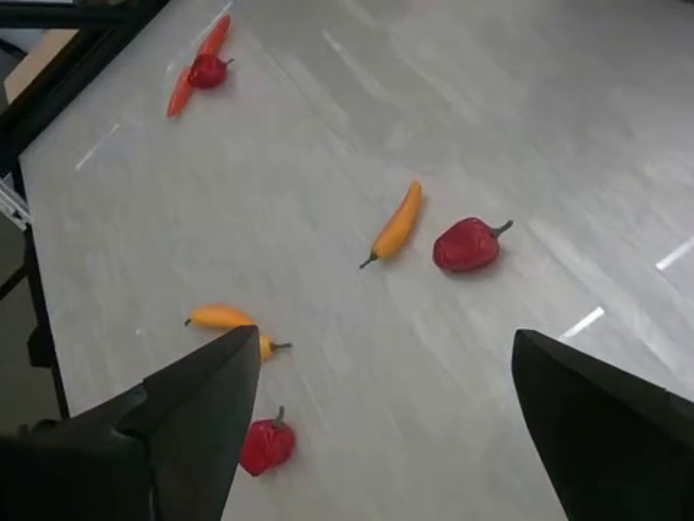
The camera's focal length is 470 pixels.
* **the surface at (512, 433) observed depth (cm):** 24.6
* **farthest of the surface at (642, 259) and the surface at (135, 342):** surface at (135, 342)
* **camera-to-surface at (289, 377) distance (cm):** 31.3
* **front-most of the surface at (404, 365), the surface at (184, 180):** surface at (404, 365)
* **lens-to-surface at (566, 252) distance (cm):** 26.2
